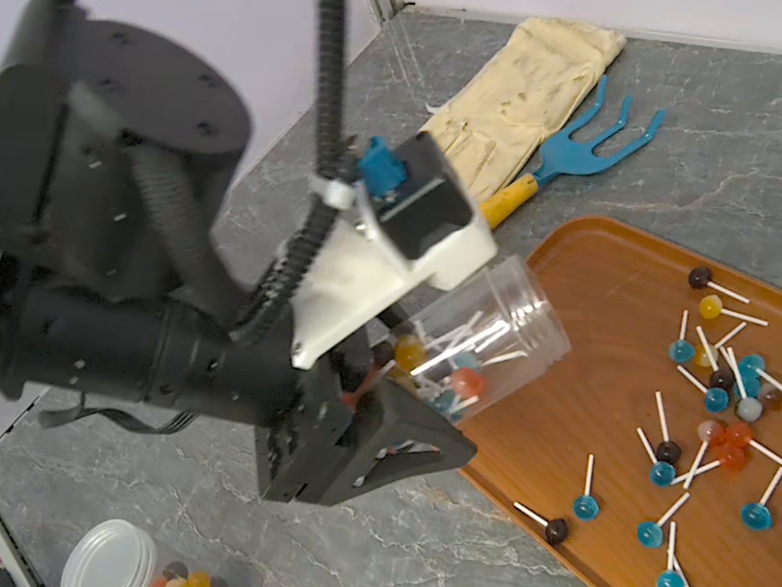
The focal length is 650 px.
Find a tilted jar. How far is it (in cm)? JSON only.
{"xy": [492, 337], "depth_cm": 26.9}
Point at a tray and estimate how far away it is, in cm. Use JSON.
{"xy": [590, 277], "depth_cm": 49.5}
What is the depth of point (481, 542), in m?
0.423
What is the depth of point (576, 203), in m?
0.545
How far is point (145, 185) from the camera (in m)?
0.167
